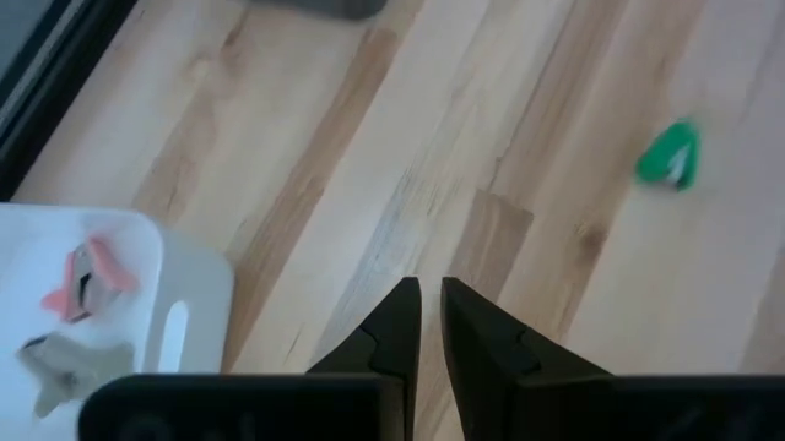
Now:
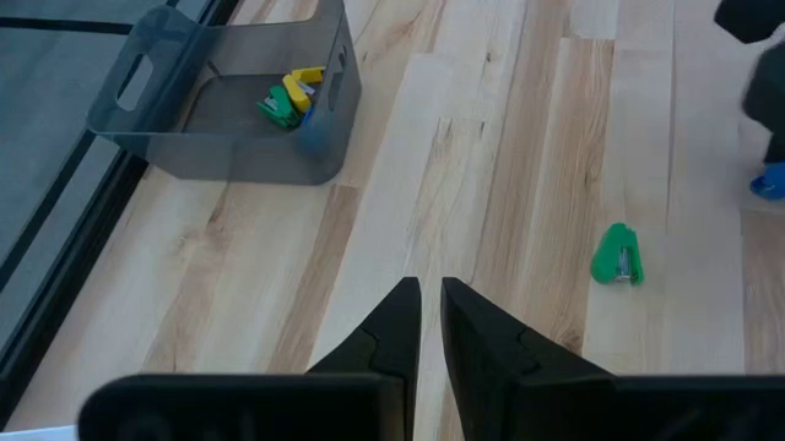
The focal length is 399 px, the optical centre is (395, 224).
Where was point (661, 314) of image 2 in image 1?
[697, 226]
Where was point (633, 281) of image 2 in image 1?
[681, 184]
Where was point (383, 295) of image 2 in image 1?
[405, 154]
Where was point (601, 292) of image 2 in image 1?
[640, 193]
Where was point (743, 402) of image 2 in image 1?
on the gripper
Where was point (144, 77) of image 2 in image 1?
out of view
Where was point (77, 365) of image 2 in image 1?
[75, 170]
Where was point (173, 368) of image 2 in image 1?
[173, 191]
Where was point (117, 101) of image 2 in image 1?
out of view
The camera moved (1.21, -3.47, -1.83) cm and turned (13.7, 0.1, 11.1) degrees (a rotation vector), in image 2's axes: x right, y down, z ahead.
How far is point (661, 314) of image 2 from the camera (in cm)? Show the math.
Same point in image 1: (697, 226)
Lens distortion: small
Without the rotation = (697, 226) rotated by (-13.7, -0.1, -11.1) degrees = (704, 263)
Parallax in y = 263 - 314 = -51 px
Pixels from centre = 263 - 224 = 39 px
Depth = (focal length · move down - pixels from centre · move ahead) / parallax = (399 · (-3.47) - 39 · (-1.83)) / (-51) = (-1384.53 - (-71.37)) / (-51) = -1313.16 / (-51) = 25.7 cm
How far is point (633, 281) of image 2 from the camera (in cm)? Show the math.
Same point in image 1: (681, 184)
Lens distortion: small
Without the rotation = (681, 184) rotated by (-13.7, -0.1, -11.1) degrees = (673, 225)
Parallax in y = 225 - 281 = -56 px
Pixels from centre = 225 - 224 = 1 px
Depth = (focal length · move down - pixels from centre · move ahead) / parallax = (399 · (-3.47) - 1 · (-1.83)) / (-56) = (-1384.53 - (-1.83)) / (-56) = -1382.7 / (-56) = 24.7 cm
